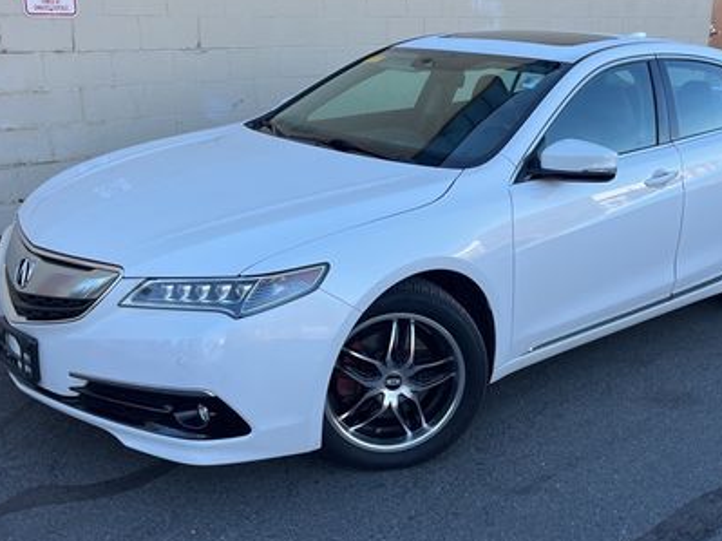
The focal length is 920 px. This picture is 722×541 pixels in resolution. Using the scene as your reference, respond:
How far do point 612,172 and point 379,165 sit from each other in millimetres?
949

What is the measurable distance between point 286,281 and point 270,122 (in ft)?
5.93

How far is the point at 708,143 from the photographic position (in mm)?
4588

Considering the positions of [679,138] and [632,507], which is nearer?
[632,507]

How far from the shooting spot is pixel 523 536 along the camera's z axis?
3.12m

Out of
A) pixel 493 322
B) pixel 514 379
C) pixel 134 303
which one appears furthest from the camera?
pixel 514 379

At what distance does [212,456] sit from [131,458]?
625mm

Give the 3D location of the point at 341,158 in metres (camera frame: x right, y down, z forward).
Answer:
(-0.08, -0.47, 3.89)

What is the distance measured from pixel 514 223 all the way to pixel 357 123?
1.07 meters

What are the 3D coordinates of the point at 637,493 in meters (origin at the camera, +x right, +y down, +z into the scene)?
(1.03, 0.83, 3.38)

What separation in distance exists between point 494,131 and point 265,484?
1.71 m

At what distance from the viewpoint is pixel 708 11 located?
11.3 m

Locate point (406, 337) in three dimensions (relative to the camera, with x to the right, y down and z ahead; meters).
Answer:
(0.17, 0.25, 3.41)

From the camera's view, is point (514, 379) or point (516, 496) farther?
point (514, 379)

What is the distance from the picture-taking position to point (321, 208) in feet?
10.9

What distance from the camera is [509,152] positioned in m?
3.74

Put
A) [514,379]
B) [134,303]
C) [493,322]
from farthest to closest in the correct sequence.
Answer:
[514,379]
[493,322]
[134,303]

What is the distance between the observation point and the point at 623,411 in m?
4.05

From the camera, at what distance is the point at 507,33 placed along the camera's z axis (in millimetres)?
5004

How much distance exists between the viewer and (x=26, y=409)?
13.0 ft

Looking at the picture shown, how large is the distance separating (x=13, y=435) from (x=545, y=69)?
2.76 meters

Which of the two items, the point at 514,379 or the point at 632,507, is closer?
the point at 632,507

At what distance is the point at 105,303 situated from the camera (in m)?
3.08
